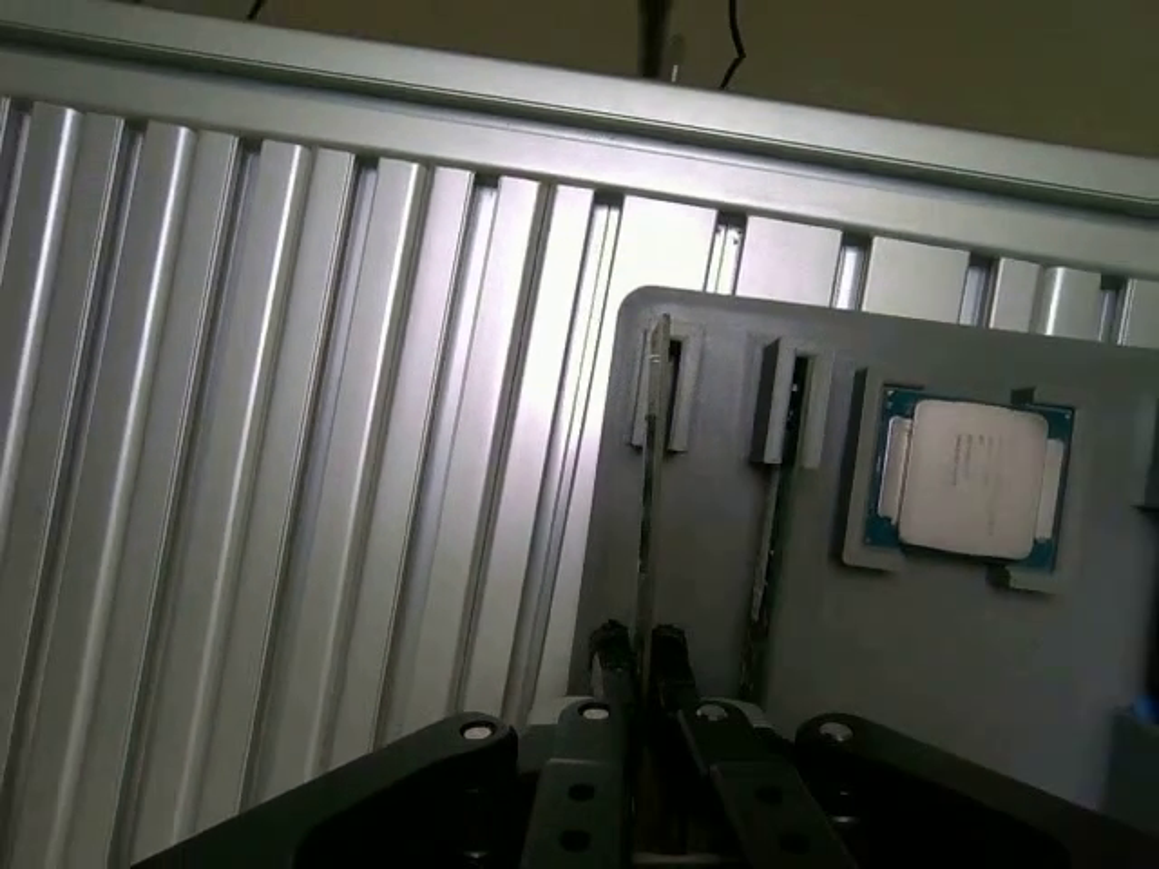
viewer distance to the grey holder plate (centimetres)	21
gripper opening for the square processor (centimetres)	5
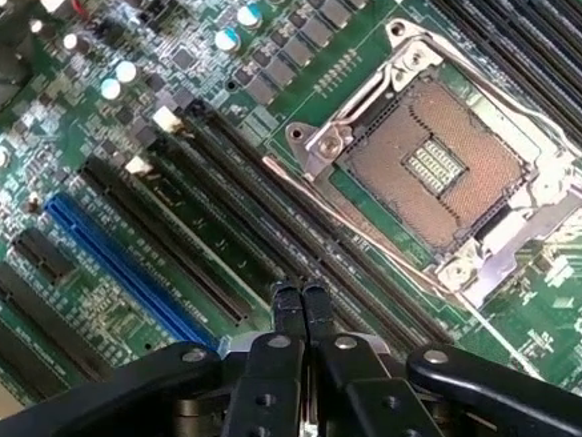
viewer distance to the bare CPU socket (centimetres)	20
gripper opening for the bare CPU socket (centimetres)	6
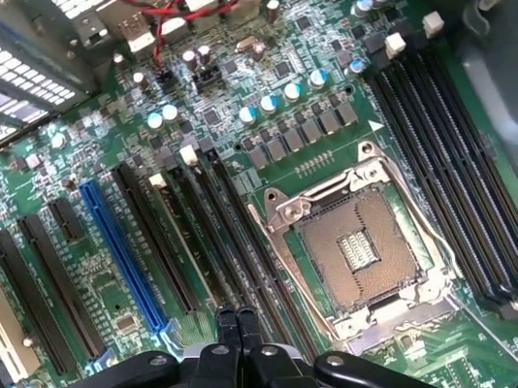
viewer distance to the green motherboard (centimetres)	20
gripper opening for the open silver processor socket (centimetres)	8
